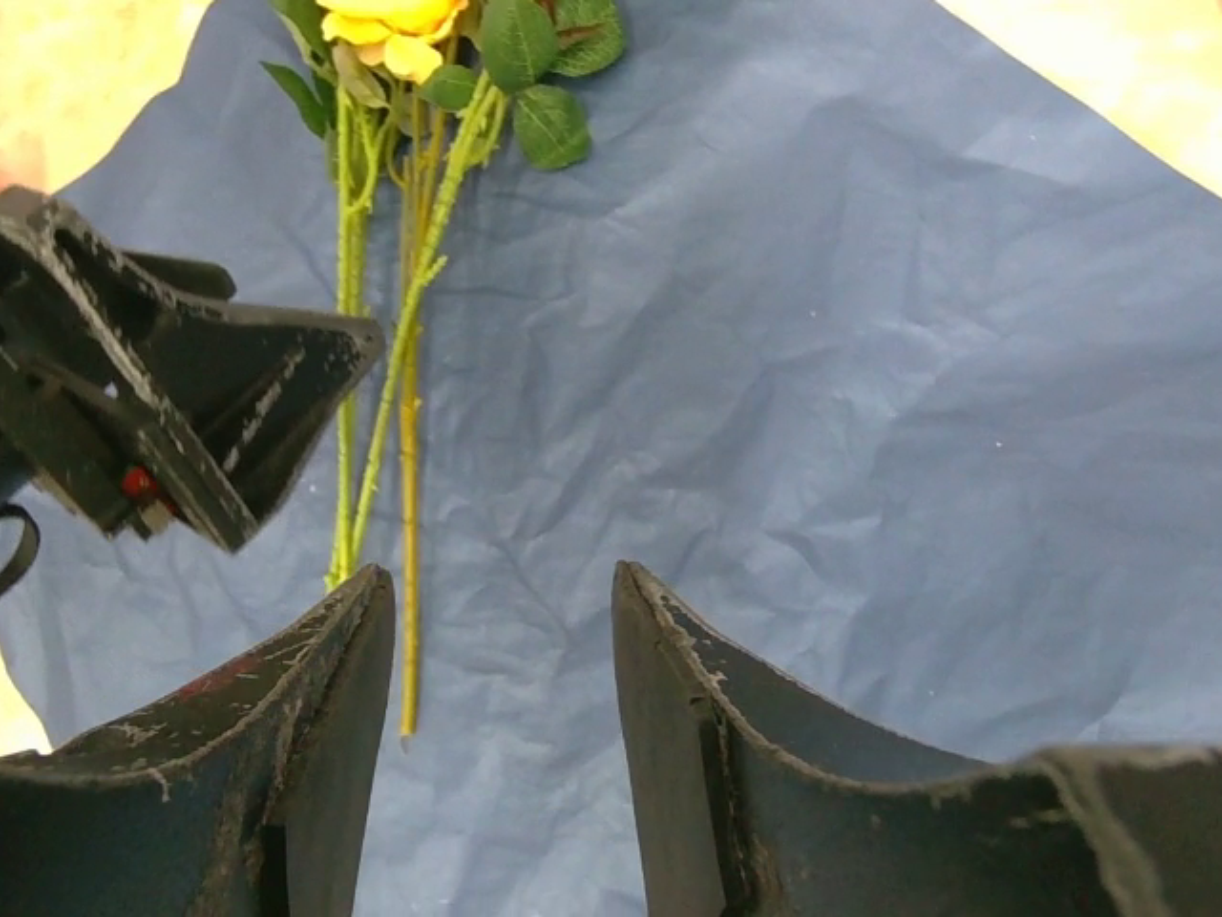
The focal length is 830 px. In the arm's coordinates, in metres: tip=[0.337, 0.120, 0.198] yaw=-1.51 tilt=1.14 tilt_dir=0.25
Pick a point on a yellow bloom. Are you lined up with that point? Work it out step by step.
Yellow bloom: pixel (401, 37)
Going straight down, the gripper lands at: (693, 618)
Offset right in the picture ≈ -0.097 m
Offset up in the picture ≈ 0.234 m
Picture right, in the arm's axes = (cos(yaw), sin(yaw)) = (cos(-1.51), sin(-1.51)) = (0.061, -0.998)
Picture up, in the arm's axes = (-sin(yaw), cos(yaw)) = (0.998, 0.061)
Move = offset right · picture right + offset up · picture up = -0.097 · (0.061, -0.998) + 0.234 · (0.998, 0.061) = (0.228, 0.111) m
New position = tip + move = (0.337, 0.120) + (0.228, 0.111) = (0.565, 0.231) m
Distance to move = √(0.228² + 0.111²) = 0.254 m
Lined up (within 0.02 m)? 0.254 ≥ 0.02, so no
